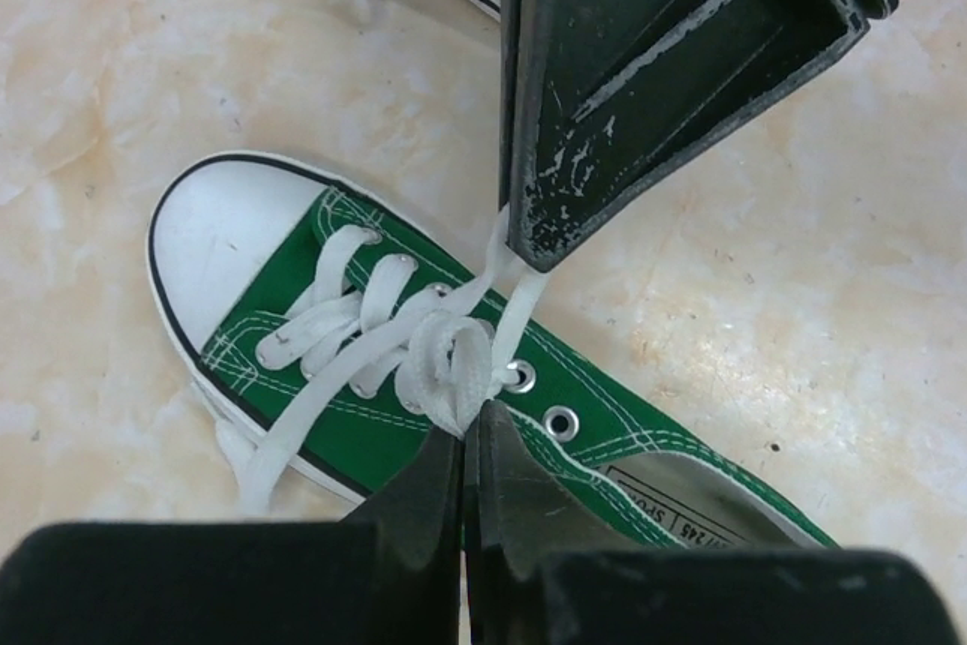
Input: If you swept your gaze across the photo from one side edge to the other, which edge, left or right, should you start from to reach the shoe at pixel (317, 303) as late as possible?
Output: right
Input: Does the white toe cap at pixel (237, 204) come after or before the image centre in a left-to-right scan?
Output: before
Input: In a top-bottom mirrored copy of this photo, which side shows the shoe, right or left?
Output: left
